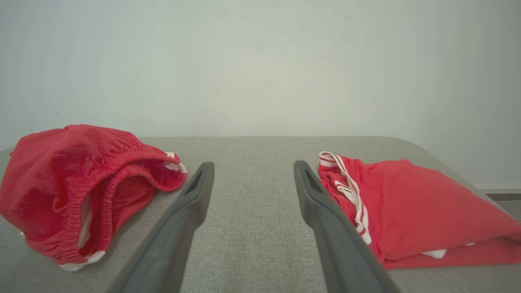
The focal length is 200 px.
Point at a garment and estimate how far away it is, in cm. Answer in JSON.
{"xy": [86, 174], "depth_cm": 20.6}
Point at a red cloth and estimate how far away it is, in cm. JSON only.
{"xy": [418, 215], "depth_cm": 21.5}
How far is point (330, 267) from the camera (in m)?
0.07
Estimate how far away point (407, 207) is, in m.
0.22
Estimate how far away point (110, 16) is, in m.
0.50
